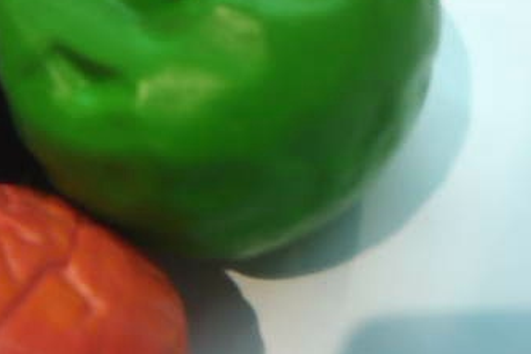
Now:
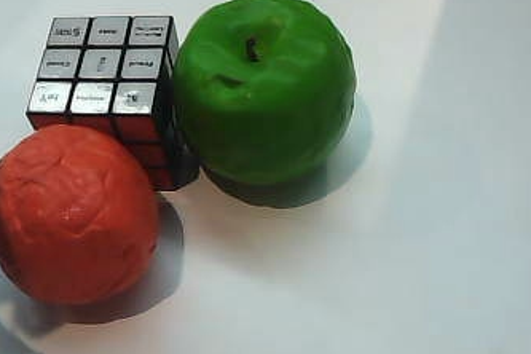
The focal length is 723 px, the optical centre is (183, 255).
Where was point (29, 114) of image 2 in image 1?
out of view
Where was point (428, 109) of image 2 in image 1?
out of view
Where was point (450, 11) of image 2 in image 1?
out of view
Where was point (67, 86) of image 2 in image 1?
out of view
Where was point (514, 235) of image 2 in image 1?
out of view
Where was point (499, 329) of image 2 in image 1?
out of view
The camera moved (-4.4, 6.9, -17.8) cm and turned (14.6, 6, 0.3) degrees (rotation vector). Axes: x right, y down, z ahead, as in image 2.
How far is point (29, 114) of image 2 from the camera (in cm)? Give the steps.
Match in image 1: out of view, so can't triangulate
Estimated depth ≈ 31.1 cm
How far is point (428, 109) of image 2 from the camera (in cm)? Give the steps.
Match in image 1: out of view, so can't triangulate
Estimated depth ≈ 35.0 cm
